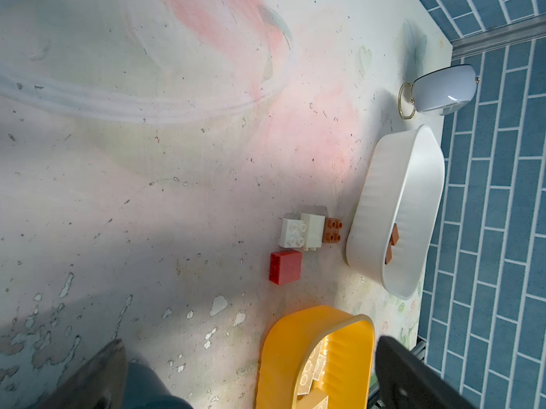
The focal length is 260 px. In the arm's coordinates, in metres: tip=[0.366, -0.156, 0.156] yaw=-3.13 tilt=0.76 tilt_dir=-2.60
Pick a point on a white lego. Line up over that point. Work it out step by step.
White lego: pixel (294, 227)
Going straight down, the gripper lands at: (130, 251)
Offset right in the picture ≈ 0.177 m
Offset up in the picture ≈ -0.004 m
Picture right, in the arm's axes = (cos(yaw), sin(yaw)) = (cos(-3.13), sin(-3.13)) = (-1.000, -0.012)
Picture up, in the arm's axes = (-sin(yaw), cos(yaw)) = (0.012, -1.000)
Move = offset right · picture right + offset up · picture up = 0.177 · (-1.000, -0.012) + (-0.004) · (0.012, -1.000) = (-0.177, 0.002) m
New position = tip + move = (0.366, -0.156) + (-0.177, 0.002) = (0.189, -0.154) m
Distance to move = √((-0.177)² + 0.002²) = 0.177 m
Lined up to begin with (within 0.02 m)? 0.177 ≥ 0.02, so no
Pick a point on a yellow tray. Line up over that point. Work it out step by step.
Yellow tray: pixel (302, 329)
Going straight down, the gripper lands at: (130, 251)
Offset right in the picture ≈ 0.163 m
Offset up in the picture ≈ -0.106 m
Picture right, in the arm's axes = (cos(yaw), sin(yaw)) = (cos(-3.13), sin(-3.13)) = (-1.000, -0.012)
Picture up, in the arm's axes = (-sin(yaw), cos(yaw)) = (0.012, -1.000)
Move = offset right · picture right + offset up · picture up = 0.163 · (-1.000, -0.012) + (-0.106) · (0.012, -1.000) = (-0.164, 0.104) m
New position = tip + move = (0.366, -0.156) + (-0.164, 0.104) = (0.202, -0.052) m
Distance to move = √((-0.164)² + 0.104²) = 0.194 m
Lined up to begin with (within 0.02 m)? 0.194 ≥ 0.02, so no
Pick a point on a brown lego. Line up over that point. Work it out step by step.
Brown lego: pixel (332, 225)
Going straight down, the gripper lands at: (130, 251)
Offset right in the picture ≈ 0.246 m
Offset up in the picture ≈ -0.010 m (measured in the arm's xy plane; from this camera angle, the point appears above the landing spot)
Picture right, in the arm's axes = (cos(yaw), sin(yaw)) = (cos(-3.13), sin(-3.13)) = (-1.000, -0.012)
Picture up, in the arm's axes = (-sin(yaw), cos(yaw)) = (0.012, -1.000)
Move = offset right · picture right + offset up · picture up = 0.246 · (-1.000, -0.012) + (-0.010) · (0.012, -1.000) = (-0.246, 0.007) m
New position = tip + move = (0.366, -0.156) + (-0.246, 0.007) = (0.120, -0.149) m
Distance to move = √((-0.246)² + 0.007²) = 0.246 m
Lined up to begin with (within 0.02 m)? 0.246 ≥ 0.02, so no
